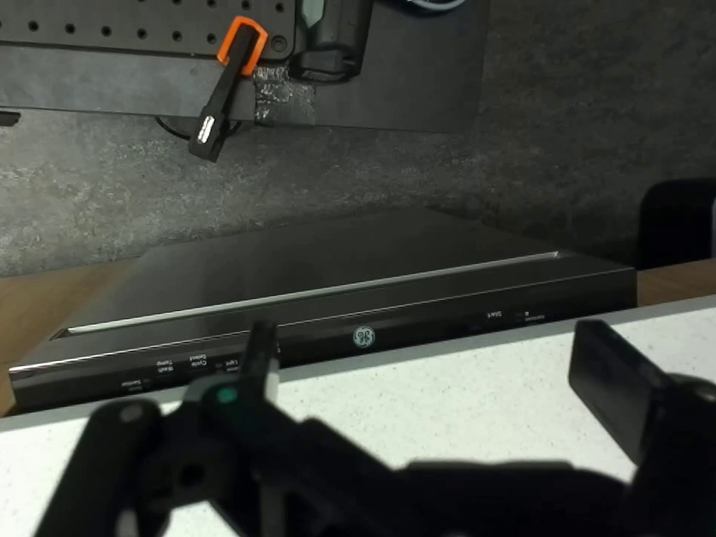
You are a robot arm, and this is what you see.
the spot at [593, 234] depth estimate: 1.6 metres
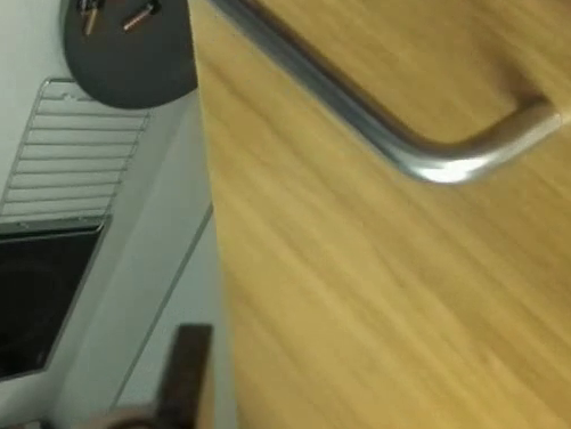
the spot at [9, 427] depth estimate: 1.3 metres
